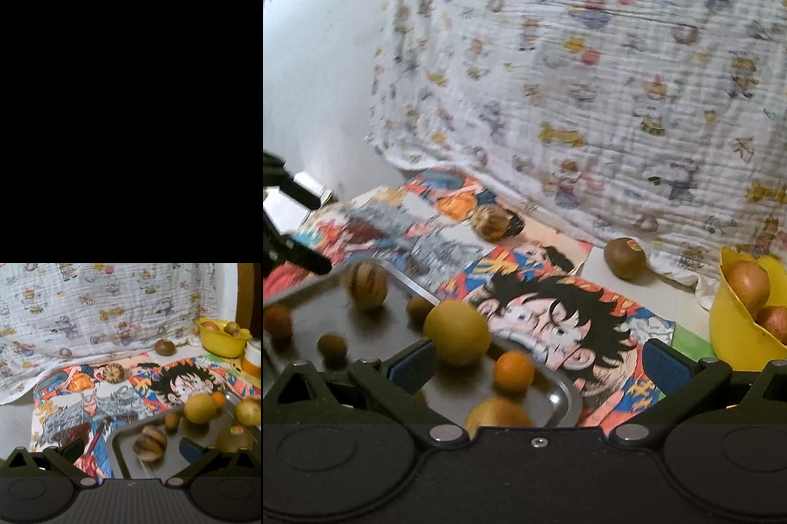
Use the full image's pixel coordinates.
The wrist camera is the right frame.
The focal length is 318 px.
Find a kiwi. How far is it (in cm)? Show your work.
Position in the image: (625, 258)
Opposite edges: (609, 268), (643, 251)
Apparent span = sqrt((643 - 609)**2 + (268 - 251)**2) = 38 px
Real span ~ 5.5 cm
Depth = focal length * real span / apparent span = 318 * 5.5 / 38 = 46.0 cm
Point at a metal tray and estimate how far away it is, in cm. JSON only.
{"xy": [303, 300], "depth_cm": 27.2}
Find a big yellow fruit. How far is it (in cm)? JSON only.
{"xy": [458, 333], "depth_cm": 25.3}
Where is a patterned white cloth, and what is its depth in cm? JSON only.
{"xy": [621, 100], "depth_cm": 38.5}
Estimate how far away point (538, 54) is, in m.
0.401
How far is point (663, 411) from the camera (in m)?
0.063
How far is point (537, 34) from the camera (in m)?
0.389
